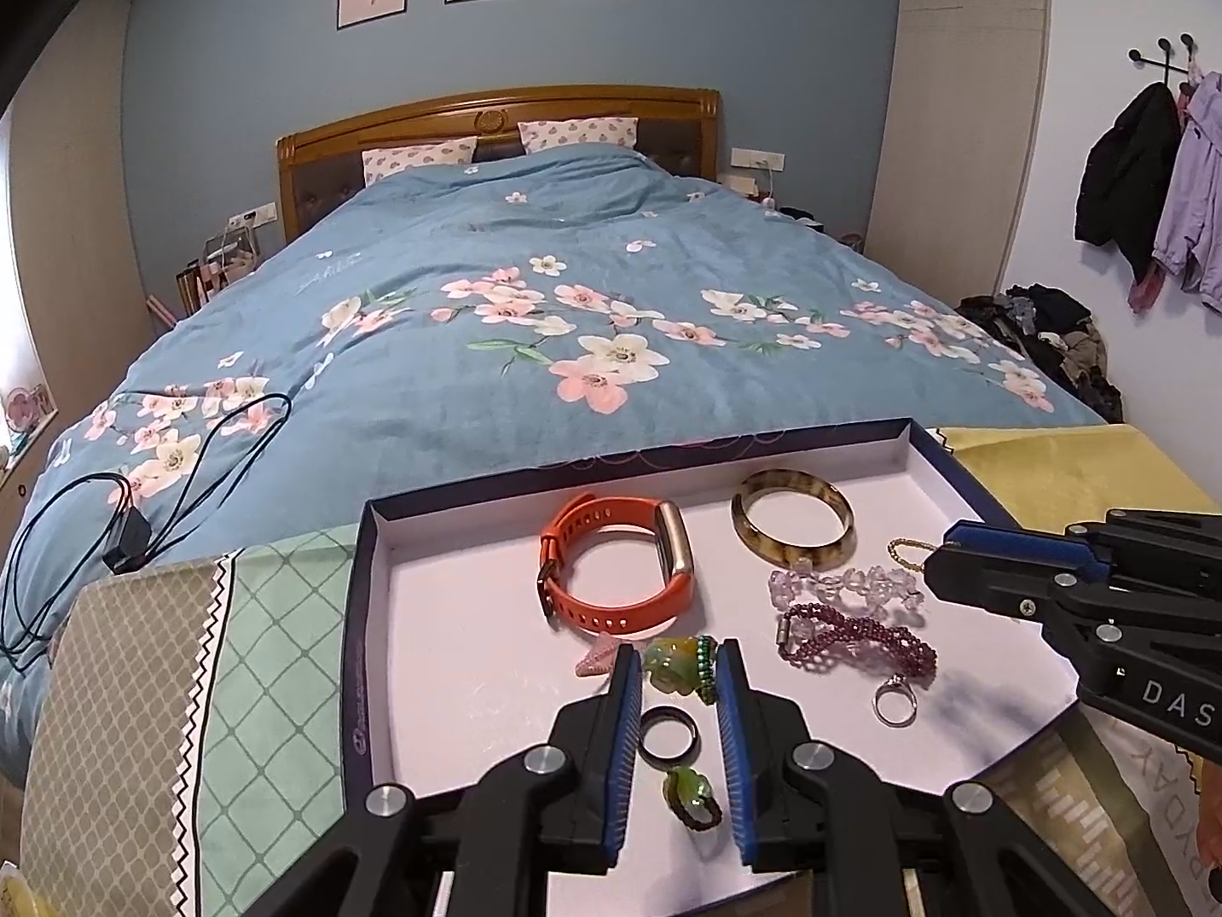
Find the depth of the blue floral duvet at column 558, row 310. (in mm) Tell me briefly.
About 576 mm from the camera.
How wide do my fingers need to spread to hold the orange watch, in mm? Tell me briefly.
roughly 60 mm
